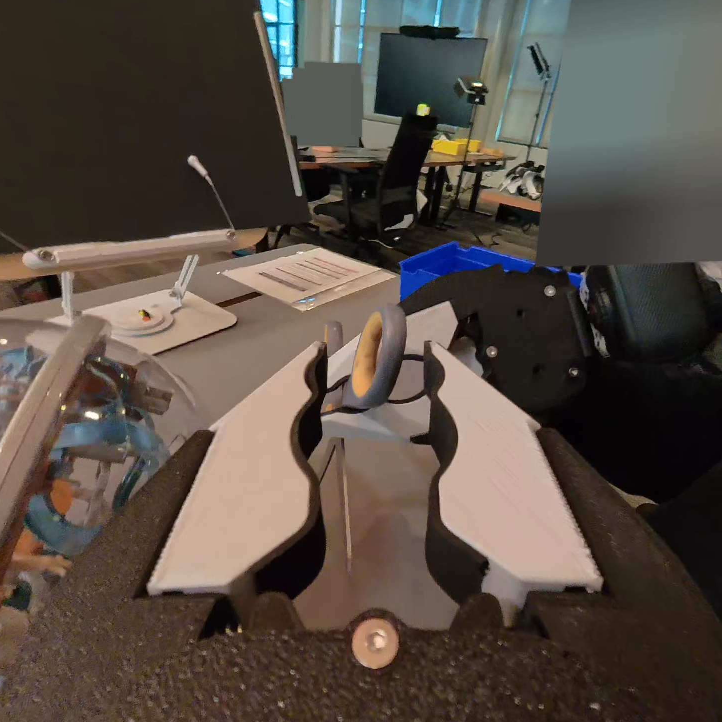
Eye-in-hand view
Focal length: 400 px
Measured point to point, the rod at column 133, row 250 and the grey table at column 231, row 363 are 163 mm apart.
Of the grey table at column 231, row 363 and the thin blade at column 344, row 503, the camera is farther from the grey table.
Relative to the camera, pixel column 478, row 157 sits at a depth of 4159 mm.
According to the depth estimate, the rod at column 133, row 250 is 446 mm from the camera.
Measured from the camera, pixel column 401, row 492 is 366 mm away.
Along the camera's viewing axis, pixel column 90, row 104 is 431 mm out.
